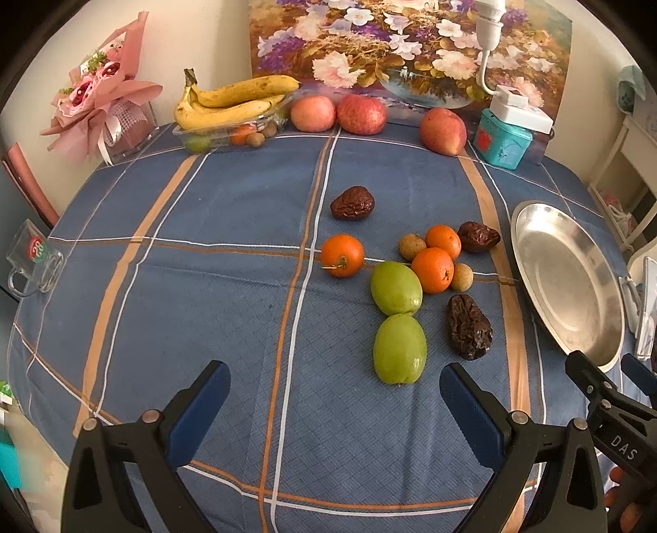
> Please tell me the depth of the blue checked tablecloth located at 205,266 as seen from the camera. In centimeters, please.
The camera is 22.6 centimeters from the blue checked tablecloth located at 205,266.
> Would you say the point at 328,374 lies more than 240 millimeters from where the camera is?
no
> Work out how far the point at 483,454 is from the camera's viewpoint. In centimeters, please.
Looks like 6.1 centimeters.
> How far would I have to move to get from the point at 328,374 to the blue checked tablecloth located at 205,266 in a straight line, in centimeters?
Roughly 15.6 centimeters.
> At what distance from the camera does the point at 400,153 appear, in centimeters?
Somewhere near 31.3 centimeters.
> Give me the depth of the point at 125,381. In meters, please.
I'd estimate 0.167 meters.
